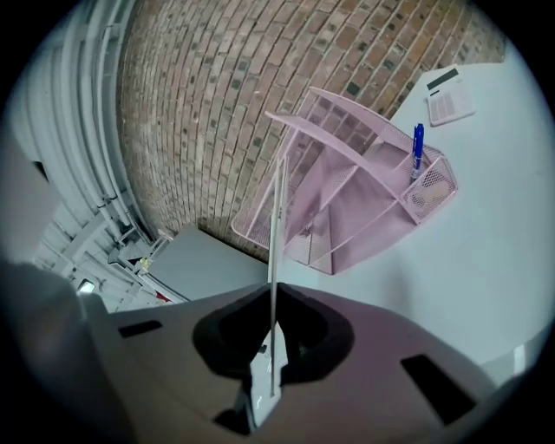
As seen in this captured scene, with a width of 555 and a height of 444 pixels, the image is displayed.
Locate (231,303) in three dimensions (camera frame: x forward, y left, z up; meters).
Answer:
(0.069, 0.027, -0.050)

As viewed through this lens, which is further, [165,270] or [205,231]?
[205,231]

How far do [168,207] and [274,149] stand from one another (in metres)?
1.099

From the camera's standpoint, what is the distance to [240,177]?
0.645 meters

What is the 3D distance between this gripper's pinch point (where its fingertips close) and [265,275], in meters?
0.911

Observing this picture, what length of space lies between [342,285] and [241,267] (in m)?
0.786

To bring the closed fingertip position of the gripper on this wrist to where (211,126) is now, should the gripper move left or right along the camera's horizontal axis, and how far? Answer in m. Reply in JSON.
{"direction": "left", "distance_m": 0.300}

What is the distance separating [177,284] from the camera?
64.5 centimetres

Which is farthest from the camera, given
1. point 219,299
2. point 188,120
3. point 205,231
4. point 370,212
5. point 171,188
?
point 205,231

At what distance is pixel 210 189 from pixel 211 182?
54 millimetres

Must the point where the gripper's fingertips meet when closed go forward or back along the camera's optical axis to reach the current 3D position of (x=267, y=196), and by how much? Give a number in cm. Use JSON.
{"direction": "forward", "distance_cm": 9.1}

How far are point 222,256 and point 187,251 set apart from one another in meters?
0.255

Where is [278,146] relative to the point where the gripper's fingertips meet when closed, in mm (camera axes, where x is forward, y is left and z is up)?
(400, -13, 364)

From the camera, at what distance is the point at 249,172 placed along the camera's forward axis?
2.020 ft

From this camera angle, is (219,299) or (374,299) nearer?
(219,299)

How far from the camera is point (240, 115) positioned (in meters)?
0.446

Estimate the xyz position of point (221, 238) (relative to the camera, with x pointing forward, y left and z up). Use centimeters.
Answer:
(106.9, 48.2, -15.5)

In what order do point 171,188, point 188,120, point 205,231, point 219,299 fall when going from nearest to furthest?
point 219,299 → point 188,120 → point 171,188 → point 205,231

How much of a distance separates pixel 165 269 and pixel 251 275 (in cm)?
59.7

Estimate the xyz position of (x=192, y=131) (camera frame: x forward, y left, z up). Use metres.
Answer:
(0.517, 0.433, 0.451)

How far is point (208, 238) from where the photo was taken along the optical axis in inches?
37.27

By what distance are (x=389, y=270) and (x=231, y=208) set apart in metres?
0.811

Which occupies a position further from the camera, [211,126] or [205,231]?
[205,231]

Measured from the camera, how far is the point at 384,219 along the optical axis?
215 millimetres

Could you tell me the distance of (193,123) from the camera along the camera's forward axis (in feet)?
1.600

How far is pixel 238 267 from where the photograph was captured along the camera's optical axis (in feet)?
2.938

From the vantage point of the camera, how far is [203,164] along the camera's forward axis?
63.4 cm
